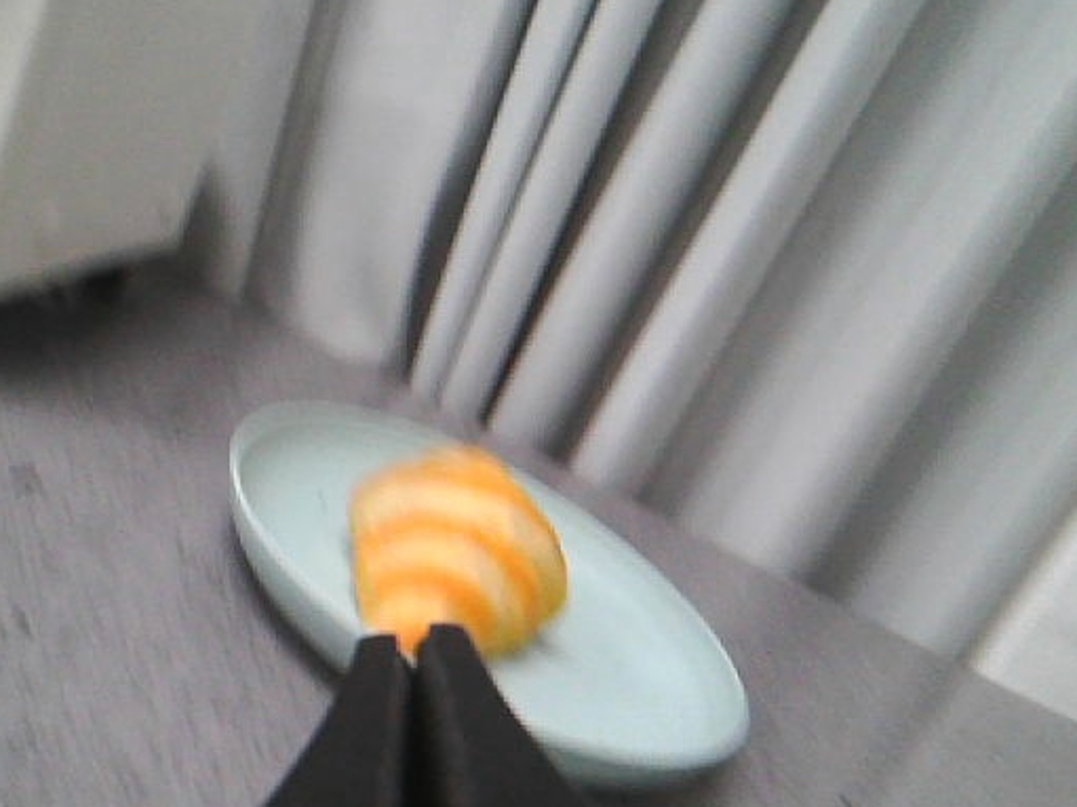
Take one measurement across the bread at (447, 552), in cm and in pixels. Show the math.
Actual span ≈ 7.4 cm
Opposite edges: (355, 559), (559, 545)
Apparent span = sqrt((559 - 355)^2 + (559 - 545)^2) = 204 px
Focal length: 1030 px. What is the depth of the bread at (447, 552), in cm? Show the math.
Depth = focal length * actual span / apparent span = 1030 * 7.4 / 204 = 37.4 cm
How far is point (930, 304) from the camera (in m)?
0.590
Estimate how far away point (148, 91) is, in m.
0.411
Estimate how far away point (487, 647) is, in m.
0.345
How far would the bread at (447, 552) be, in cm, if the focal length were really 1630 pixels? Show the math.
Depth = focal length * actual span / apparent span = 1630 * 7.4 / 204 = 59.1 cm
